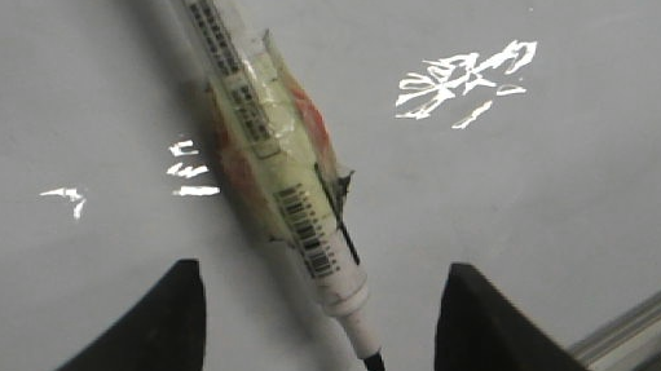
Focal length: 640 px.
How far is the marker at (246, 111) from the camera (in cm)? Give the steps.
True span ≈ 2.4 cm
Edge pixels: (216, 124), (301, 88)
Span in pixels = √((301 − 216)² + (124 − 88)²) = 92 px
Distance from the camera = focal length × true span / span in pixels = 640 × 2.4 / 92 = 16.7 cm
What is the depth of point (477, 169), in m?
0.209
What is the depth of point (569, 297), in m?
0.226
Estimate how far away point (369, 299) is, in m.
0.192
